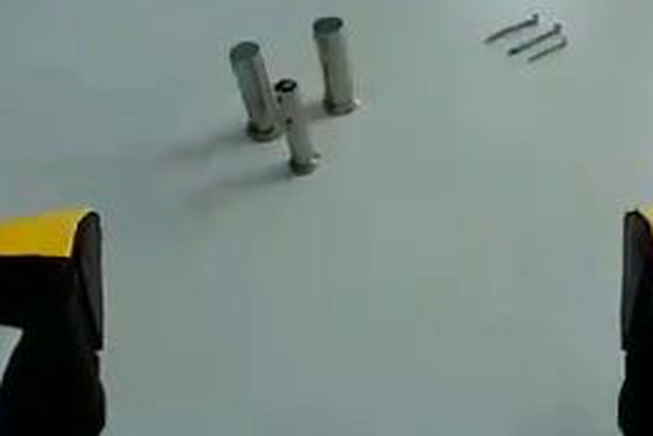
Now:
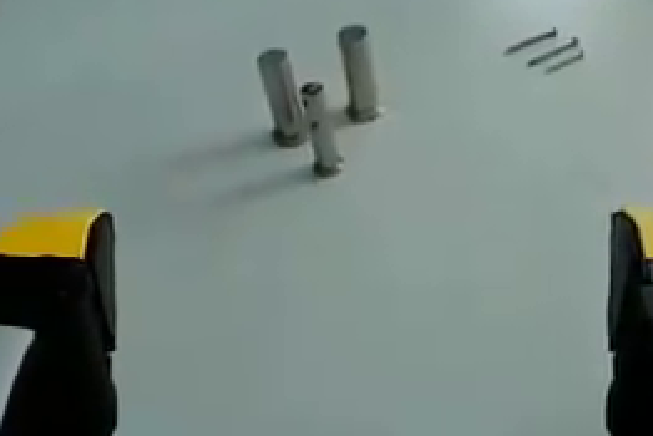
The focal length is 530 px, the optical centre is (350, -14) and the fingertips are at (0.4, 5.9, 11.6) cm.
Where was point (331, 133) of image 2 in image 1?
[306, 128]
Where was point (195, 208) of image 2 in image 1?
[175, 204]
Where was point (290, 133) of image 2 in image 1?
[264, 127]
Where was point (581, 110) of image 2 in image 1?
[565, 101]
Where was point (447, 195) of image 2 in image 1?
[427, 190]
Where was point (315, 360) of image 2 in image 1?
[297, 359]
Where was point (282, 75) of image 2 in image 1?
[255, 70]
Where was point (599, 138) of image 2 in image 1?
[582, 130]
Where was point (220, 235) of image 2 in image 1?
[199, 233]
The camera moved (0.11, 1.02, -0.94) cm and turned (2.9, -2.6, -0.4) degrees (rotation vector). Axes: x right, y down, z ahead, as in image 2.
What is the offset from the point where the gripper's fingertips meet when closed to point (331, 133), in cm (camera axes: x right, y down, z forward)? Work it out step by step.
Same point in image 1: (306, 128)
Lens distortion: small
With the camera's turn undone = (306, 128) rotated by (-2.9, 2.6, 0.4) degrees = (329, 156)
Parallax in y = 156 - 133 = 23 px
Pixels from centre = 156 - (-14) = 170 px
Depth = (focal length × move down - pixels from centre × move ahead) / parallax = (530 × 1.02 - 170 × (-0.94)) / 23 = (540.6 - (-159.8)) / 23 = 700.4 / 23 = 30.5 cm
Right of the camera ≈ -1.1 cm
Down from the camera ≈ 8.7 cm
Offset = (right, down, depth) - fingertips = (-1.1, 8.7, 30.5) - (0.4, 5.9, 11.6) = (-1.5, 2.8, 18.9) cm
If I closed now, would that point be between the fingertips? no
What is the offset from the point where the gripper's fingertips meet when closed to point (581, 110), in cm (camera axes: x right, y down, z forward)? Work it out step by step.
Same point in image 1: (565, 101)
Lens distortion: too large to triangulate
Depth ≈ 32.9 cm
Right of the camera ≈ 15.7 cm
Down from the camera ≈ 8.4 cm
Offset = (right, down, depth) - fingertips = (15.7, 8.4, 32.9) - (0.4, 5.9, 11.6) = (15.3, 2.5, 21.3) cm
If I closed now, would that point be between the fingertips? no
